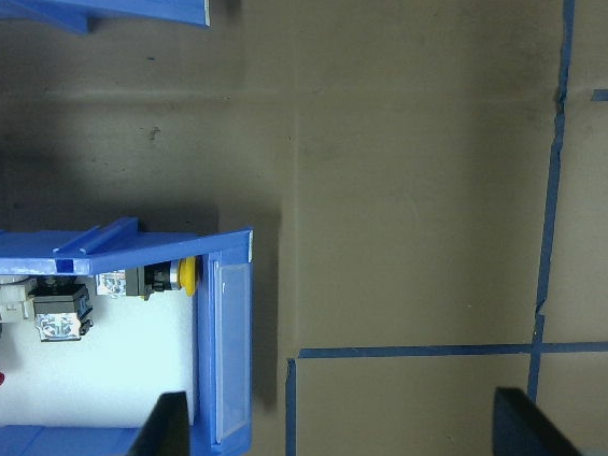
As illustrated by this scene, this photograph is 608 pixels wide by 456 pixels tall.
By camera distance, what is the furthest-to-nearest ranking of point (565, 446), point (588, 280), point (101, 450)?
point (588, 280) > point (101, 450) > point (565, 446)

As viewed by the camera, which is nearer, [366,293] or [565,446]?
[565,446]

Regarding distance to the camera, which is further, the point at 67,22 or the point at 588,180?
the point at 588,180

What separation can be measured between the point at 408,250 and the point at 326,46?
19.4 centimetres

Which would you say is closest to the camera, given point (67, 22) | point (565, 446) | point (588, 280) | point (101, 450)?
point (565, 446)

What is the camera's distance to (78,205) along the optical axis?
0.44 meters

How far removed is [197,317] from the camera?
1.426ft

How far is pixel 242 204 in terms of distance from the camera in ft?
1.46

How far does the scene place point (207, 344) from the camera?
402 mm

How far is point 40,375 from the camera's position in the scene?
1.457 feet

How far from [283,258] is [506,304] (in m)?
0.22

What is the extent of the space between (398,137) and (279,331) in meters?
0.21

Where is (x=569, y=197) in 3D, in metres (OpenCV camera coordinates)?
(0.242, -0.028, 0.453)

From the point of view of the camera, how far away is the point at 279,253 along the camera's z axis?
1.492ft

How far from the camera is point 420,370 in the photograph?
0.48m

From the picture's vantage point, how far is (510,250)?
0.46 meters

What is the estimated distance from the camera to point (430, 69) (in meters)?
0.42

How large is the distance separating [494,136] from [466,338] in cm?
19.2

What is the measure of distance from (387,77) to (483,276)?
0.20 m

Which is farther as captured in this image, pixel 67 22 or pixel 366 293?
pixel 366 293

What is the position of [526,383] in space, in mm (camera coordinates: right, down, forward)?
(219, 153, 492)

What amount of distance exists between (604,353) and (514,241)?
151 millimetres

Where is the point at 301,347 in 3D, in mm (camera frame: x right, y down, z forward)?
(-2, 114, 475)
